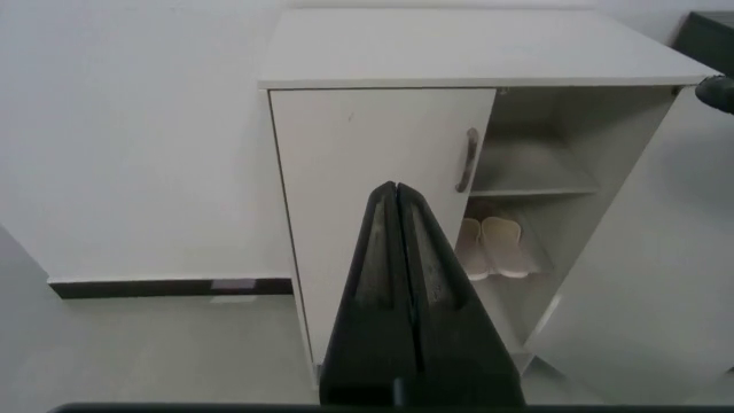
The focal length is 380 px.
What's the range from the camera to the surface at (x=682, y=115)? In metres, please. 0.490
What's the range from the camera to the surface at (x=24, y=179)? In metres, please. 0.860
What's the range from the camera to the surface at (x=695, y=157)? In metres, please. 0.504
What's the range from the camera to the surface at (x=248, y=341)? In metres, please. 1.094
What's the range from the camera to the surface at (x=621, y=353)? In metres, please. 0.745
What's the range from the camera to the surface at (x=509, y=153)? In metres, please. 0.749
